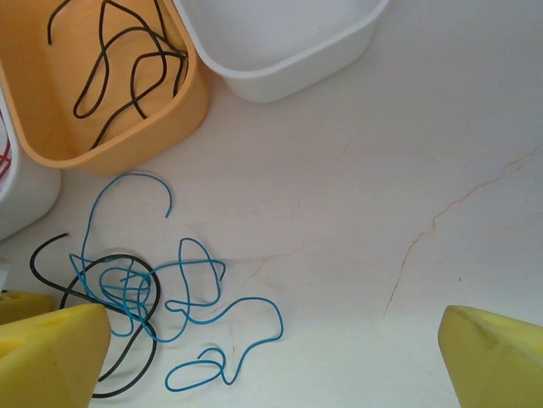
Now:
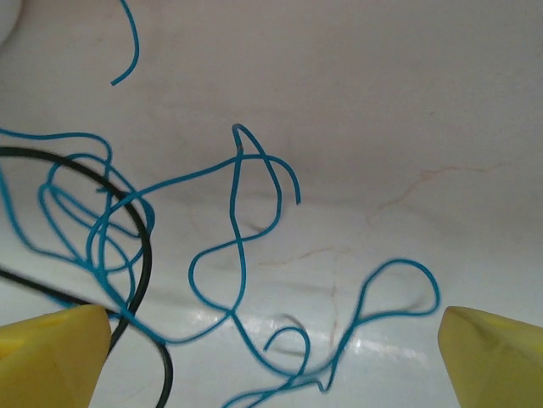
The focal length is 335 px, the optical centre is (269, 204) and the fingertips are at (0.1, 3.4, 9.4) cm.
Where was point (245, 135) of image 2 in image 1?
[200, 247]
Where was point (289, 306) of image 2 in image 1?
[211, 339]
